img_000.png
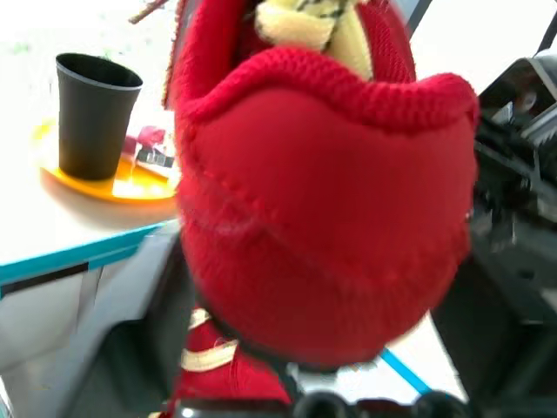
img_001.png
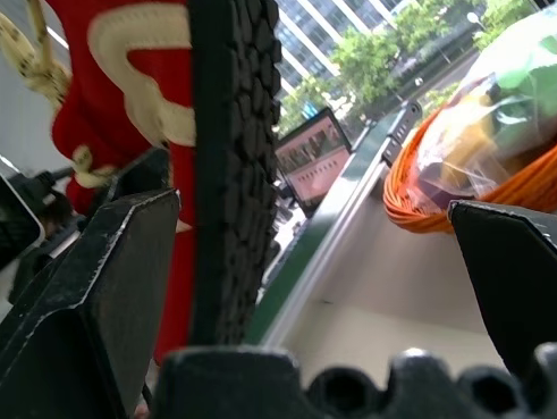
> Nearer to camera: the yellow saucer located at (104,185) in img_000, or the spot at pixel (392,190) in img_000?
the spot at pixel (392,190) in img_000
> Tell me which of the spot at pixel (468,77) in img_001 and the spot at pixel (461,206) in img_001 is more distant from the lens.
the spot at pixel (468,77) in img_001
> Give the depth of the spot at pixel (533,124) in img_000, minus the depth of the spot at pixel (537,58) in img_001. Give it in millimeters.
-182 mm
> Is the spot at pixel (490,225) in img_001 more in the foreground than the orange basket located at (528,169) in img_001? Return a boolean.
true
